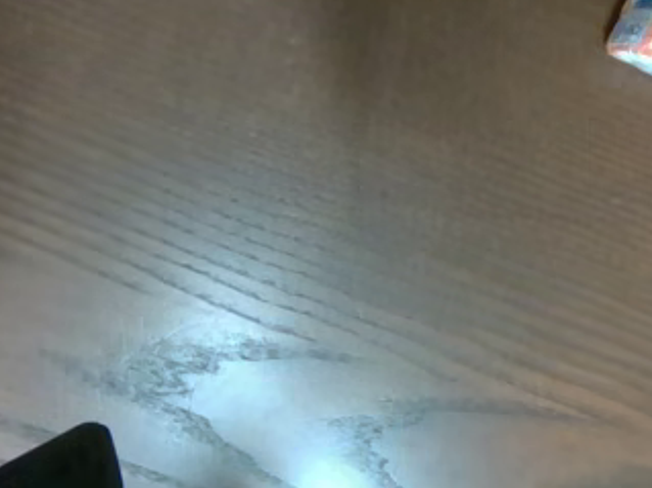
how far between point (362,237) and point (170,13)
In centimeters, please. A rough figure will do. Around 11cm.
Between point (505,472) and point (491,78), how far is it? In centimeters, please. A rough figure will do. Around 18cm.
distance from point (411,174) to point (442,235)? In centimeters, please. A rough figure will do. Around 3cm.
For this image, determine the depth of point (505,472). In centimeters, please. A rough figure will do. Around 29cm.
